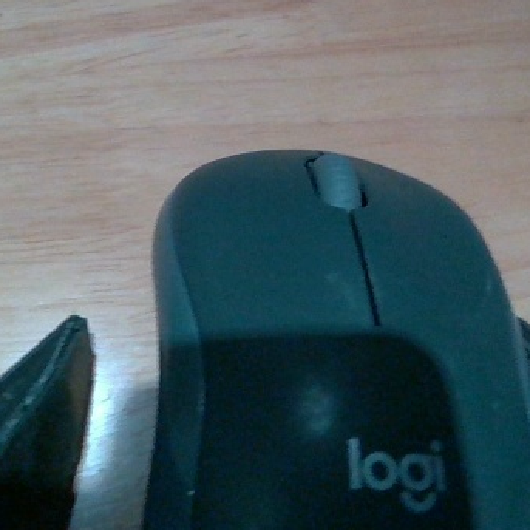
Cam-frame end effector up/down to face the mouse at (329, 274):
up
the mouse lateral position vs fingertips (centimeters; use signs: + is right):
0.5
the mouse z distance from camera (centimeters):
8.6
